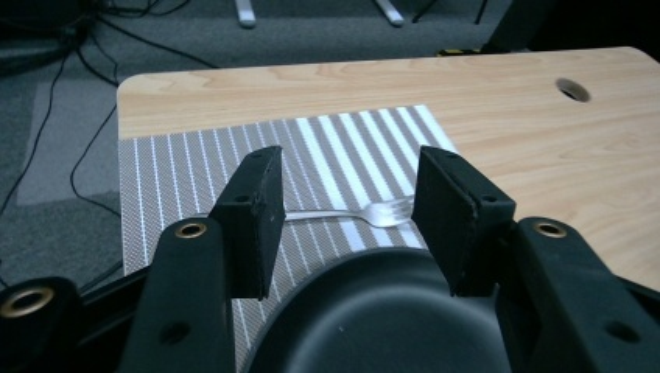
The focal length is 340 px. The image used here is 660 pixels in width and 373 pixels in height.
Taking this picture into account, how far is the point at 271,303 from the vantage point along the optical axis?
0.224m

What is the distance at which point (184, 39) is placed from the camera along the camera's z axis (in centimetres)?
142.5

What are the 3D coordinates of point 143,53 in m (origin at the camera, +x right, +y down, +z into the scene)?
(-0.741, -0.531, 1.335)

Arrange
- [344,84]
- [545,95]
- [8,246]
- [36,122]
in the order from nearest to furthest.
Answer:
[344,84]
[545,95]
[8,246]
[36,122]

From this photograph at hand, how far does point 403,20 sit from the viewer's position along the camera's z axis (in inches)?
71.24

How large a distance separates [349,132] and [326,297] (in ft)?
0.554

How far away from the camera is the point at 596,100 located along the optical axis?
459 mm

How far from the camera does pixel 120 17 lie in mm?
1433

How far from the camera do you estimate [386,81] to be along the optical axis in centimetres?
39.1

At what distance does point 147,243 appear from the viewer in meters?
0.233

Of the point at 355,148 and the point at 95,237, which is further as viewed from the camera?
the point at 95,237

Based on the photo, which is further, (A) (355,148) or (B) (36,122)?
(B) (36,122)

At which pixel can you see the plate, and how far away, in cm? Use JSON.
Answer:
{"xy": [382, 319], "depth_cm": 22.5}

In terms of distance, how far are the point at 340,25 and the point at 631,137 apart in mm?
1526

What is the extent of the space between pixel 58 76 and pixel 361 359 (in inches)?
56.53

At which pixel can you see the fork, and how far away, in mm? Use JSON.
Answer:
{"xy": [354, 213], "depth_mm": 274}

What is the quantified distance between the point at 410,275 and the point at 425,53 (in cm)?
169.7

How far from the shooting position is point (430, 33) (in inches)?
72.17

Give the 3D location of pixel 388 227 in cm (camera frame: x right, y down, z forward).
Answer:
(4.7, 3.3, 27.6)
